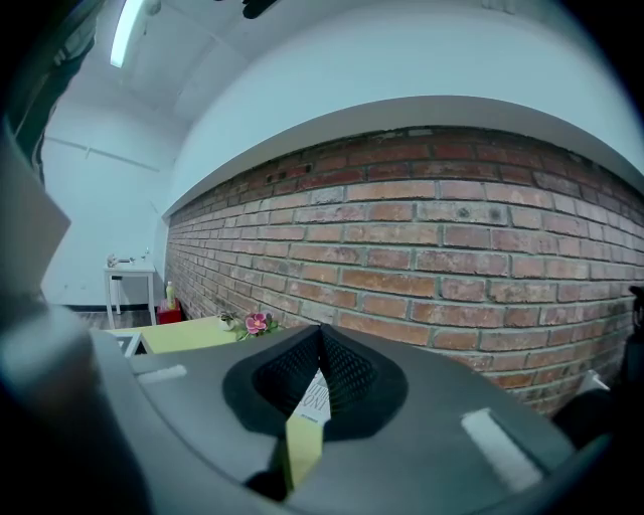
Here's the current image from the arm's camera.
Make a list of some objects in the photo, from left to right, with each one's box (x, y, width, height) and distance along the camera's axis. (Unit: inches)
small potted plant: [218, 312, 18, 19], 19.0 in
small potted plant: [237, 313, 42, 27], 15.2 in
pink flower: [246, 314, 21, 20], 15.2 in

